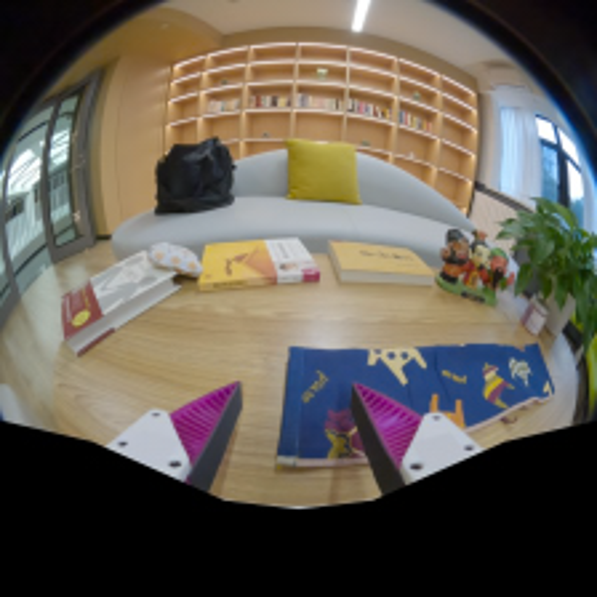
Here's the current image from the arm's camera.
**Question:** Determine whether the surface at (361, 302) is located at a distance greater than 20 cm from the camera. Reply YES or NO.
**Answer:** YES.

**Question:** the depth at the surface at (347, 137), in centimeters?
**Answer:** 215.9 cm.

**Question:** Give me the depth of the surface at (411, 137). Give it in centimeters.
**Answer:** 205.3 cm.

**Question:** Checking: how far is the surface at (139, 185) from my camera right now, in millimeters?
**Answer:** 1884 mm.

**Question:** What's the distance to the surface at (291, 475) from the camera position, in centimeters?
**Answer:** 15.0 cm.

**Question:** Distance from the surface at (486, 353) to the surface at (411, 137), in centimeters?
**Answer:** 290.9 cm.

